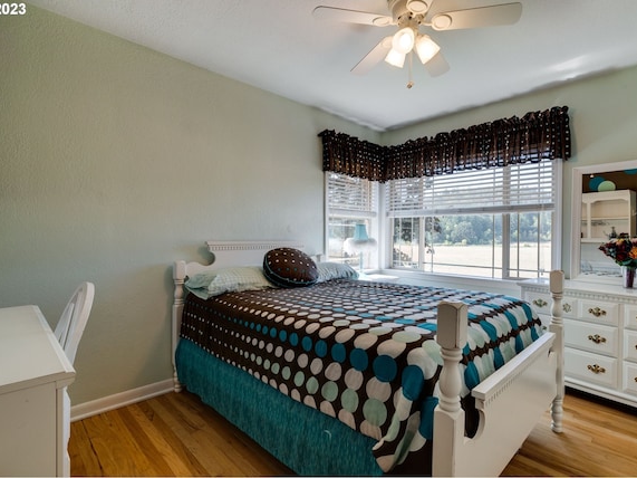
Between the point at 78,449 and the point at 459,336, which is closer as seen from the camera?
the point at 459,336

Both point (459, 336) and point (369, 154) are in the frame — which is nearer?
point (459, 336)

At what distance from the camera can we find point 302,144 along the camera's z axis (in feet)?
10.9

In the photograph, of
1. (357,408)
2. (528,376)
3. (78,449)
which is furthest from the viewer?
(78,449)

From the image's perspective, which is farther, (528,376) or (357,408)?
(528,376)

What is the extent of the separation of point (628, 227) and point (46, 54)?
4098mm

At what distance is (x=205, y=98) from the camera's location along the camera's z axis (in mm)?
2681

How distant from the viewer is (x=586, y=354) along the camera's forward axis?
2305 millimetres

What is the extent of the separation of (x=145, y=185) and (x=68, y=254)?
628 millimetres

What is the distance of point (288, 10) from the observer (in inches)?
76.1

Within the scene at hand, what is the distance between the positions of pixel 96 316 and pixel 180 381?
2.42 ft

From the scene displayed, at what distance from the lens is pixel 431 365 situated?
3.71 ft

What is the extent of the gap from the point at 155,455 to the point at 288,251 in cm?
151

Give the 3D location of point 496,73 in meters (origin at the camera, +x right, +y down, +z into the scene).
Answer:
(1.40, -1.29, 2.56)

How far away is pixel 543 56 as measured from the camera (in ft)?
7.56

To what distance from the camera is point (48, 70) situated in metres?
2.06

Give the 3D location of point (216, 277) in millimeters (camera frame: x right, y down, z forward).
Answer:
(-691, 263, 2331)

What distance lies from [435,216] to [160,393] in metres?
3.07

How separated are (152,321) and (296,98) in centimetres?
228

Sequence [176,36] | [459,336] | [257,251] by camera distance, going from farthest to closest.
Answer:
1. [257,251]
2. [176,36]
3. [459,336]

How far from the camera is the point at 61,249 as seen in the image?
2.11 m

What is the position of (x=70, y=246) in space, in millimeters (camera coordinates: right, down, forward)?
(-1521, 44, 2136)

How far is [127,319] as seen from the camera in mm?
2352
